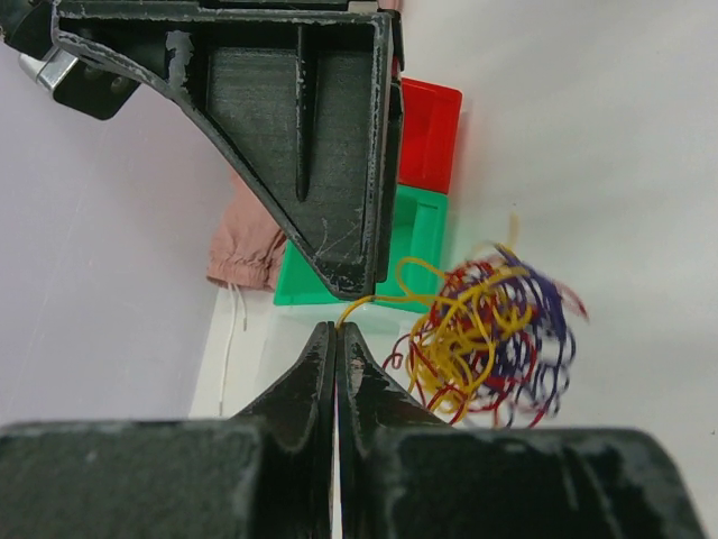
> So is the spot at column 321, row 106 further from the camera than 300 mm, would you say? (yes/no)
no
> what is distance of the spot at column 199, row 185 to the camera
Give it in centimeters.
83.5 cm
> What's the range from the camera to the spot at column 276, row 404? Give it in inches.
3.4 in
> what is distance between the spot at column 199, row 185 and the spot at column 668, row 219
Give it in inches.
27.7 in
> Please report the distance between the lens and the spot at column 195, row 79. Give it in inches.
5.6 in
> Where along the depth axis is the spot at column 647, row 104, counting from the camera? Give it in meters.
0.391 m
